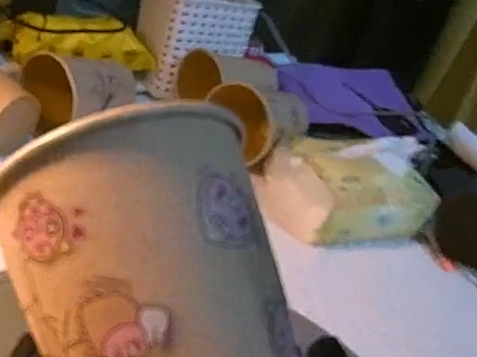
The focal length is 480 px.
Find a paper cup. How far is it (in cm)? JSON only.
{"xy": [129, 229], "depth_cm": 9.1}
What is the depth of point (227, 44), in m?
0.47
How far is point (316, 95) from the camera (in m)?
0.51
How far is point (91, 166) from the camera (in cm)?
9.2
